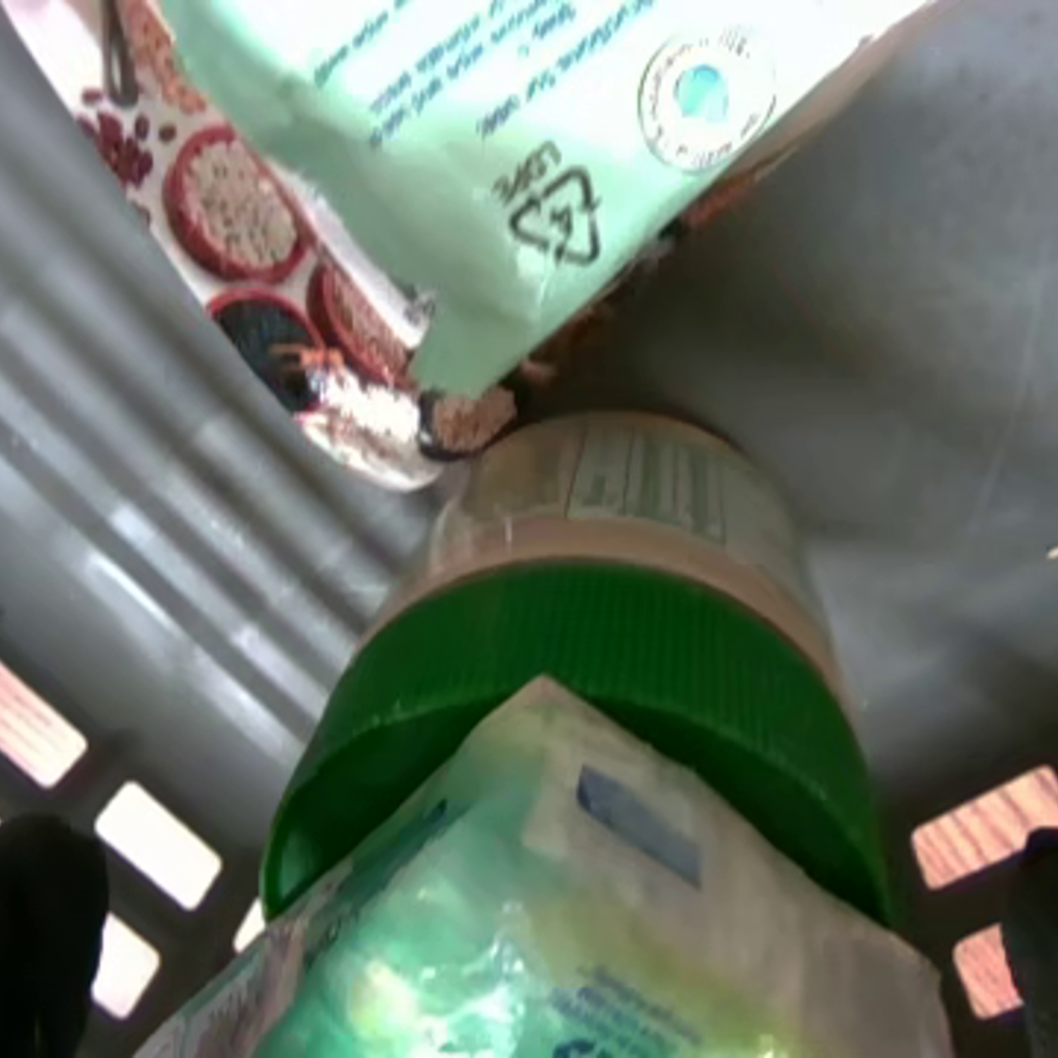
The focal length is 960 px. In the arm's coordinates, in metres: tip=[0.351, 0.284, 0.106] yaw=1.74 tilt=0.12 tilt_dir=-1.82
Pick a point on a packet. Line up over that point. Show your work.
Packet: pixel (562, 915)
Spot straight below the gripper: (591, 535)
Offset right in the picture ~ 0.004 m
Offset up in the picture ~ 0.019 m, after correcting for the viewing angle (in raw pixels, the point is below the landing spot)
Picture right, in the arm's axes = (cos(yaw), sin(yaw)) = (cos(1.74), sin(1.74)) = (-0.168, 0.986)
Picture up, in the arm's axes = (-sin(yaw), cos(yaw)) = (-0.986, -0.168)
Move = offset right * picture right + offset up * picture up = 0.004 * (-0.168, 0.986) + 0.019 * (-0.986, -0.168) = (-0.019, 0.001) m
New position = tip + move = (0.351, 0.284) + (-0.019, 0.001) = (0.332, 0.285) m
Length of the move = sqrt((-0.019)**2 + 0.001**2) = 0.019 m
Lined up before the move (within 0.02 m)? 0.019 < 0.02, so yes
